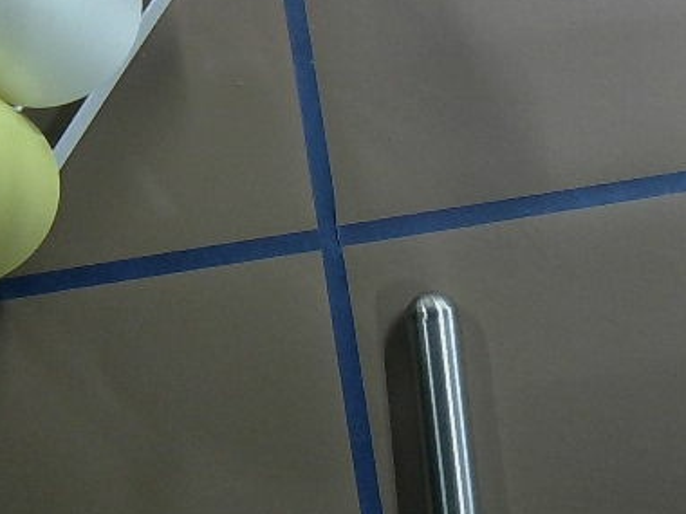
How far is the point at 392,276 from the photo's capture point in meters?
0.39

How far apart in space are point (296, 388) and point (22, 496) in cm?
13.2

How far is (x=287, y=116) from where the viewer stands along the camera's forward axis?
397 millimetres

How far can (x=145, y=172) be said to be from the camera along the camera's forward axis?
0.40m

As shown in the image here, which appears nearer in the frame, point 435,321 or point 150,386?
point 435,321

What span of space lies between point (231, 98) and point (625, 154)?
0.19 metres

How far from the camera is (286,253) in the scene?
39.4 cm

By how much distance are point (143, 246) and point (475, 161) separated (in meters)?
0.16

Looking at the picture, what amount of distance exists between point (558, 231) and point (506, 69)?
0.265 ft

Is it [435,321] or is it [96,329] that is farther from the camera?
[96,329]

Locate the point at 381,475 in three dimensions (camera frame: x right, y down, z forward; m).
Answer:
(0.018, 0.099, 0.386)

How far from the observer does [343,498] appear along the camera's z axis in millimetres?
386

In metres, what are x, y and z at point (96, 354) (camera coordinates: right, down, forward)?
(-0.112, 0.044, 0.398)

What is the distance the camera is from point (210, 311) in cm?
39.5

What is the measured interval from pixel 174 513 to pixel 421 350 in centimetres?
13.4

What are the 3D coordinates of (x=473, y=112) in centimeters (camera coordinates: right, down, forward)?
(6.2, -6.8, 39.0)

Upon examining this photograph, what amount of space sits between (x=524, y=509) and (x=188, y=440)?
156 mm

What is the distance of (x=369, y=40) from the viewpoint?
395 mm

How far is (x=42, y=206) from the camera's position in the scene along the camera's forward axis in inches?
12.20

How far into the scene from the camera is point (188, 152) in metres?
0.40
